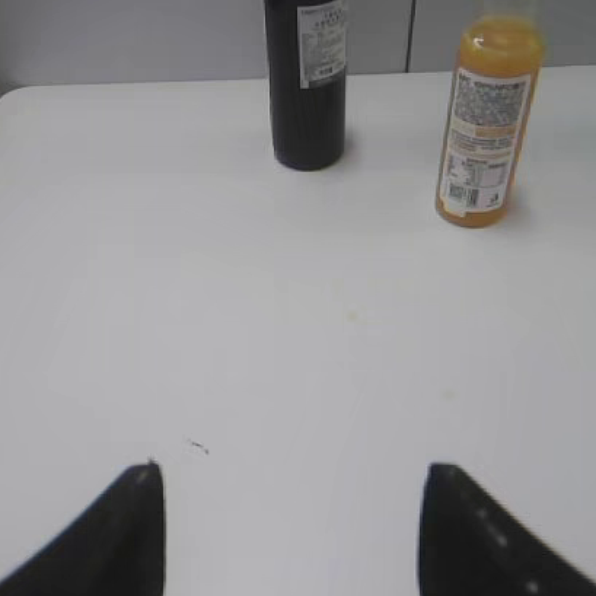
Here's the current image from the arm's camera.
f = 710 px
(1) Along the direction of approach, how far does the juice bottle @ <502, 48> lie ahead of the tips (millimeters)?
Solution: Something like 347 mm.
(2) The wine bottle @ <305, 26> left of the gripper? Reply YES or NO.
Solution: NO
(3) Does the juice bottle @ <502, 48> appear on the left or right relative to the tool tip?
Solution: My answer: right.
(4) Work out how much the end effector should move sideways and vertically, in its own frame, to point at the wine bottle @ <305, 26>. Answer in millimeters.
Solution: In gripper coordinates, pointing the fingers straight at the wine bottle @ <305, 26> calls for a shift of 13 mm right and 93 mm up.
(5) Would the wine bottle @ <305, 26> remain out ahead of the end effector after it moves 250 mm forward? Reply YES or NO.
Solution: YES
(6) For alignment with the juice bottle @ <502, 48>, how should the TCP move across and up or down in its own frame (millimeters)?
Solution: The gripper should go 125 mm right and 78 mm up.
